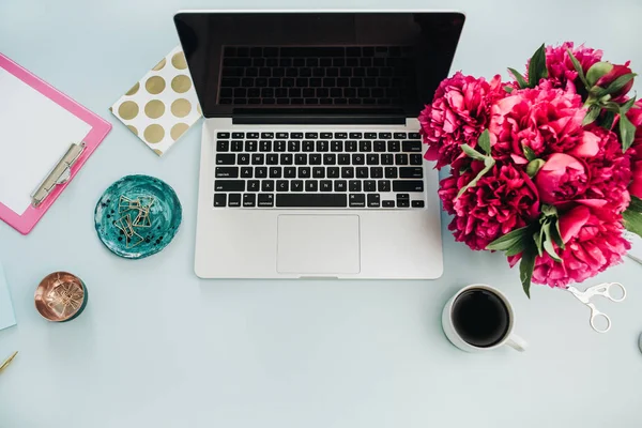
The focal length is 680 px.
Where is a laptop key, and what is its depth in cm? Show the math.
Pixel: (311, 200)
Edges: (276, 200), (347, 200)
Apparent size = 347 − 276 = 71 px
Actual size ≈ 9.1 cm
Depth = focal length × actual size ÷ apparent size = 680 × 9.1 ÷ 71 = 87.2 cm
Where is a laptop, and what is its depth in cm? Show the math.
Pixel: (316, 141)
Edges: (311, 13), (322, 276)
Apparent size = √((322 − 311)² + (276 − 13)²) = 263 px
Actual size ≈ 33.7 cm
Depth = focal length × actual size ÷ apparent size = 680 × 33.7 ÷ 263 = 87.1 cm
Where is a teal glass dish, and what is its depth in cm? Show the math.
Pixel: (138, 216)
Edges: (98, 237), (177, 196)
Apparent size = √((177 − 98)² + (237 − 196)²) = 89 px
Actual size ≈ 11.4 cm
Depth = focal length × actual size ÷ apparent size = 680 × 11.4 ÷ 89 = 87.1 cm
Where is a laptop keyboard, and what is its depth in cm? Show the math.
Pixel: (319, 170)
Edges: (216, 168), (422, 170)
Apparent size = √((422 − 216)² + (170 − 168)²) = 206 px
Actual size ≈ 26.6 cm
Depth = focal length × actual size ÷ apparent size = 680 × 26.6 ÷ 206 = 87.8 cm
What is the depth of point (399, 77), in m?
0.860
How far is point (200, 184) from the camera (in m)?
0.883
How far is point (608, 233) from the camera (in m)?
0.698
